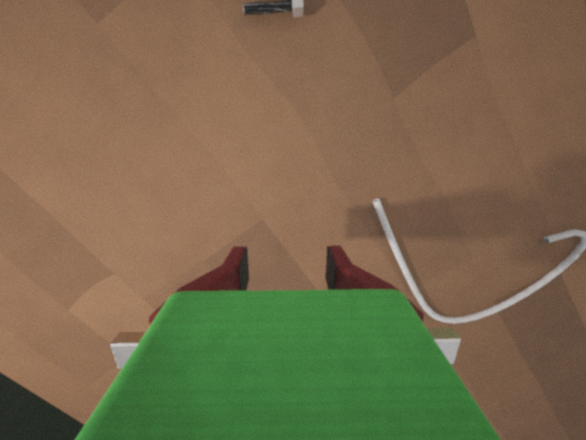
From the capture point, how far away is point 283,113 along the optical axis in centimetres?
16.3

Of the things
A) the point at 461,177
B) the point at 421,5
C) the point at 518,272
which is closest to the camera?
the point at 421,5

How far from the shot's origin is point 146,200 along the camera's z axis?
17.9 cm

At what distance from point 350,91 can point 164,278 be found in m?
0.185

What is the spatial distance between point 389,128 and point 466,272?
0.132 meters

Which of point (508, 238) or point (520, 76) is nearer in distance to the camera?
point (520, 76)

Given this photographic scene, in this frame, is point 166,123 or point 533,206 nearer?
point 166,123

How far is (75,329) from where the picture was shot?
0.215m

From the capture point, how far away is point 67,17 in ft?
0.464

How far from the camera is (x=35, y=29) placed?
0.143 meters

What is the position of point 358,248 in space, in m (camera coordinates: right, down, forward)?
(0.049, 0.021, 0.199)

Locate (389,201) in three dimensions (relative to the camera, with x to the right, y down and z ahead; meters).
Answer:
(0.068, -0.013, 0.187)

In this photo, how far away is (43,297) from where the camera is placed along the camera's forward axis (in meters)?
0.203

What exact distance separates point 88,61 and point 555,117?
284 millimetres

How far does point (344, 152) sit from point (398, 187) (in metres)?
0.046

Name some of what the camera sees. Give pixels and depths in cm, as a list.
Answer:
- bolt [275, 6]: 13.8 cm

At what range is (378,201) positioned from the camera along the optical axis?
18.1 cm

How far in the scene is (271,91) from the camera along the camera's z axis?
0.158 metres
